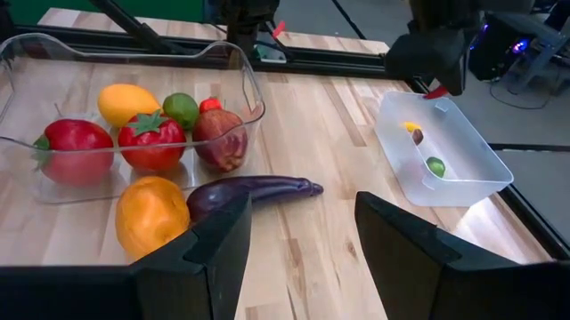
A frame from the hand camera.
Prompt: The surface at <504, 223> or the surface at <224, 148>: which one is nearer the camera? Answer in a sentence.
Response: Of the surface at <504, 223> and the surface at <224, 148>, the camera is closer to the surface at <224, 148>.

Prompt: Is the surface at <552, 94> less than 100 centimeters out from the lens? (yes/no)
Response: no

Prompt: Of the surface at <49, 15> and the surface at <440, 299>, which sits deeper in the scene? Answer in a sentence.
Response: Between the surface at <49, 15> and the surface at <440, 299>, the more distant from the lens is the surface at <49, 15>.

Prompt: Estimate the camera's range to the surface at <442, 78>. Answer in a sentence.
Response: From where the picture was taken, the surface at <442, 78> is about 34.0 centimeters away.

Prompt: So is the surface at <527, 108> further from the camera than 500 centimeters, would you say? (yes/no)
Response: no

